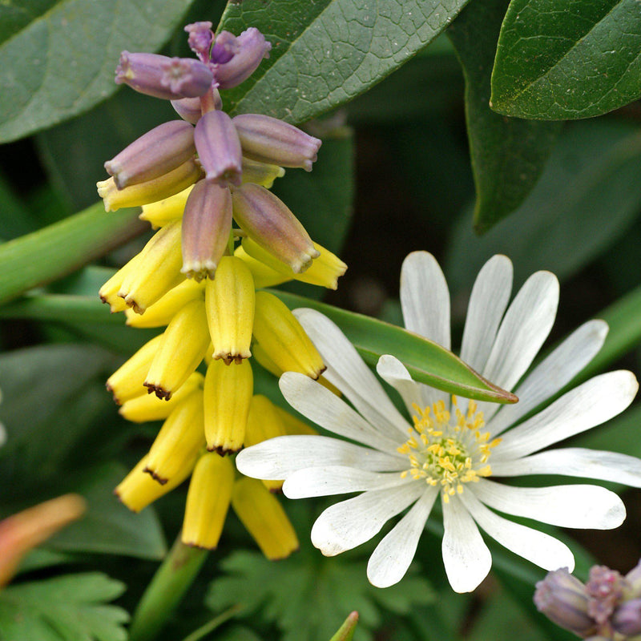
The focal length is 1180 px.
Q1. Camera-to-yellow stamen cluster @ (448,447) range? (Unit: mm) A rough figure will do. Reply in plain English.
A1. That's 124 mm.

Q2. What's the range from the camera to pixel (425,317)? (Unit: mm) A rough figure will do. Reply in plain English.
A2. About 118 mm.

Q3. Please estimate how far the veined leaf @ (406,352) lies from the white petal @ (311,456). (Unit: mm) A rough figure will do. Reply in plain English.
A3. Roughly 13 mm in a straight line.

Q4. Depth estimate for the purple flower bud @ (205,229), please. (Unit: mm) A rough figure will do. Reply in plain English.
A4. About 98 mm.

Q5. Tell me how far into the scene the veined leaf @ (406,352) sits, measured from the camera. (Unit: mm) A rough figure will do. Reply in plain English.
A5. Maybe 108 mm.

